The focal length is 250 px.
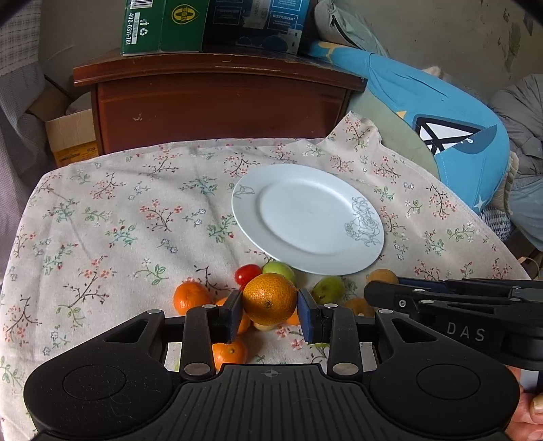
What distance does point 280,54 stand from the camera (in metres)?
0.42

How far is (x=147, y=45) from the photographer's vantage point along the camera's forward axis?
233 millimetres

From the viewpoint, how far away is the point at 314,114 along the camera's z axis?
43.2cm

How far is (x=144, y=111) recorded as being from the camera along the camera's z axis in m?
0.31

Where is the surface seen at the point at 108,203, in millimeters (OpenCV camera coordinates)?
(-212, -40, 277)

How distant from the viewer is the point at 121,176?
0.31 m

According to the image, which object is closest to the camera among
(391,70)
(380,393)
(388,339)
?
(380,393)

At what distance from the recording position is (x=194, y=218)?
0.28 meters

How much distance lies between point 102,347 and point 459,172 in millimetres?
403

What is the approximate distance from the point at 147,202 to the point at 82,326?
175 mm

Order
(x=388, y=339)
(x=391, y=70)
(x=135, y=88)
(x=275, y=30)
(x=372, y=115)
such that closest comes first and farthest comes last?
(x=388, y=339) → (x=135, y=88) → (x=391, y=70) → (x=372, y=115) → (x=275, y=30)

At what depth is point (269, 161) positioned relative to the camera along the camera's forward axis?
1.264ft

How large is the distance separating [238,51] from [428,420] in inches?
18.87

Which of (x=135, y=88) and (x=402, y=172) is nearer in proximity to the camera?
(x=135, y=88)

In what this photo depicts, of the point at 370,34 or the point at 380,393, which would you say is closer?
the point at 380,393

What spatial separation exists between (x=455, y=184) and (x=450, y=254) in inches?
4.28

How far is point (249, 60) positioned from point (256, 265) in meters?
0.29

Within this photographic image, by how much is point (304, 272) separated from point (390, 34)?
3.272 feet

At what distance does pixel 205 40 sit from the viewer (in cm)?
45.9

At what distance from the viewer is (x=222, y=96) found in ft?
1.13

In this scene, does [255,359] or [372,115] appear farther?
[372,115]

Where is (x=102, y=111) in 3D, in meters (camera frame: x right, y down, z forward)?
(-0.249, -0.180, 0.276)

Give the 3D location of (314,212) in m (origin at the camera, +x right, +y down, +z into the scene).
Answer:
(0.056, -0.029, 0.333)
